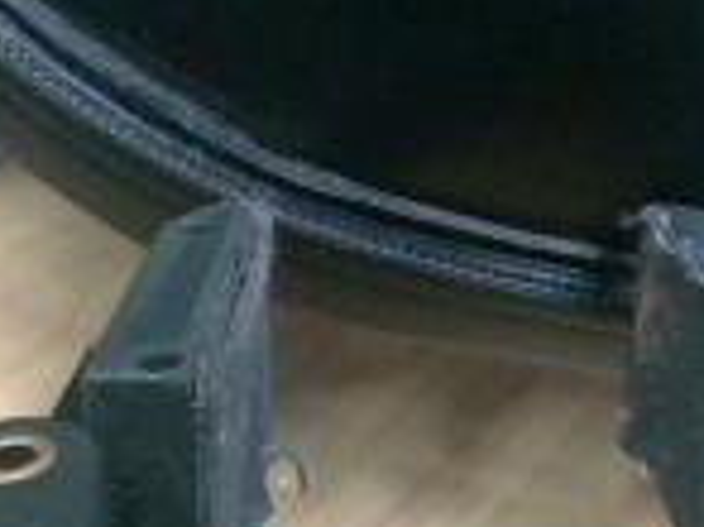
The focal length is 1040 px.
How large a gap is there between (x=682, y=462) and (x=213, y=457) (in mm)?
43

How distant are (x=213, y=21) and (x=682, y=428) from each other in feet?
0.203

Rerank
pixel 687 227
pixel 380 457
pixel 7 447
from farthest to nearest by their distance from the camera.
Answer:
pixel 380 457 > pixel 687 227 > pixel 7 447

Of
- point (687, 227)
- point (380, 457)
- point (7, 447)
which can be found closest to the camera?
point (7, 447)

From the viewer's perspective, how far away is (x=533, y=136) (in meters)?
0.107

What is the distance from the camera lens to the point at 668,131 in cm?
10.2

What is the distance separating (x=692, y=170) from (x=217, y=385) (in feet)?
0.180

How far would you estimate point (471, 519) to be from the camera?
7.00 inches

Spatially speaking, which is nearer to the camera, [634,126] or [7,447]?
[7,447]

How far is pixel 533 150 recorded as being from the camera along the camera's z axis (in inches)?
4.25

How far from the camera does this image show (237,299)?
84 mm

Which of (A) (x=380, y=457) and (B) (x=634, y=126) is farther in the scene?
(A) (x=380, y=457)

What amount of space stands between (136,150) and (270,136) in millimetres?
15

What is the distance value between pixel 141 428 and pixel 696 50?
2.45 inches

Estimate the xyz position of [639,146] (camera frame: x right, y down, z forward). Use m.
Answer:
(0.029, -0.012, 0.104)

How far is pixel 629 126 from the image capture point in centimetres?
10.3

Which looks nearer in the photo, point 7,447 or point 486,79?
point 7,447

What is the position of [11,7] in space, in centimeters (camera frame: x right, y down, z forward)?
(-3.5, -2.7, 10.8)

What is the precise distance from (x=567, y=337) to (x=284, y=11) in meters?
0.046

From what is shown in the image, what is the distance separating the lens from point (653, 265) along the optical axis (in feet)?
0.317

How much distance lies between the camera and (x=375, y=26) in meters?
0.106

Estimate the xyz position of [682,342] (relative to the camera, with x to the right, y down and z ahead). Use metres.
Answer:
(0.029, 0.007, 0.091)

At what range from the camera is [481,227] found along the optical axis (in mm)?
113
